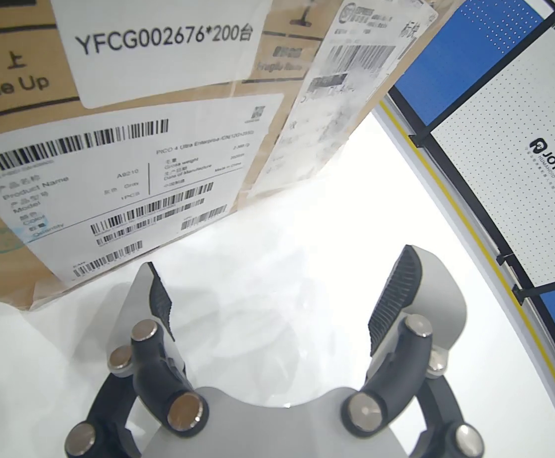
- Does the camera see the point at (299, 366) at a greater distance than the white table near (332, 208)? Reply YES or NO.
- NO.
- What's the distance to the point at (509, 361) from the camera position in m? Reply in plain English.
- The camera sees the point at (509, 361) at a depth of 0.234 meters.
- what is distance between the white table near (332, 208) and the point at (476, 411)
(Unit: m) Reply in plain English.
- The distance of the white table near (332, 208) from the point at (476, 411) is about 0.221 meters.
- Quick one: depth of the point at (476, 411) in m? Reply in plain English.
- The estimated depth of the point at (476, 411) from the camera is 0.188 meters.
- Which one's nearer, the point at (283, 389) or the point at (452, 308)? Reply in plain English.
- Looking at the point at (283, 389) and the point at (452, 308), what sits nearer the lens is the point at (452, 308).
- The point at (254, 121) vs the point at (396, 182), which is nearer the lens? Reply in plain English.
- Out of the point at (254, 121) and the point at (396, 182), closest to the camera is the point at (254, 121).
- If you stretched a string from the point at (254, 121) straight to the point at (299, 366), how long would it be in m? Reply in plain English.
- The vector from the point at (254, 121) to the point at (299, 366) has a length of 0.146 meters.
